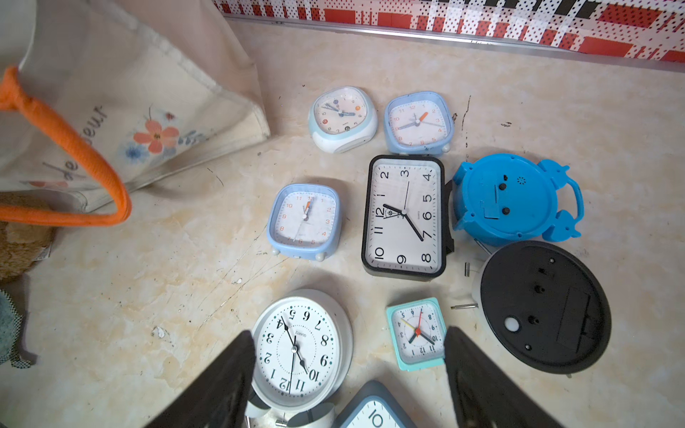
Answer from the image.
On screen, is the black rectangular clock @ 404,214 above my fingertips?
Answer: yes
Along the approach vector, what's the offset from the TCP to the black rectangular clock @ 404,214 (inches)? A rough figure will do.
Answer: about 8 inches
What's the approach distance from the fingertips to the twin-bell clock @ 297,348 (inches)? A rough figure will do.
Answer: about 4 inches
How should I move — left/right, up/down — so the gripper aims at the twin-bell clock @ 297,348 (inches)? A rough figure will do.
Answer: left: 2 inches, down: 6 inches
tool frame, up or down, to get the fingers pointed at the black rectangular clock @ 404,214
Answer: down
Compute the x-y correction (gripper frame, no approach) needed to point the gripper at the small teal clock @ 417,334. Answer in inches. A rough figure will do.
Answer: right: 3 inches, down: 6 inches
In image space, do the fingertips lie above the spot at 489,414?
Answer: yes
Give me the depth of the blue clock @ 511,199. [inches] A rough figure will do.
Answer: about 11 inches
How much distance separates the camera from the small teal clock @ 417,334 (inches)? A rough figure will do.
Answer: about 10 inches
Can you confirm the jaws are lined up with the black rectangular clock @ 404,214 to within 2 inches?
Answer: no
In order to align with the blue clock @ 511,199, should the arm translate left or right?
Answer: right
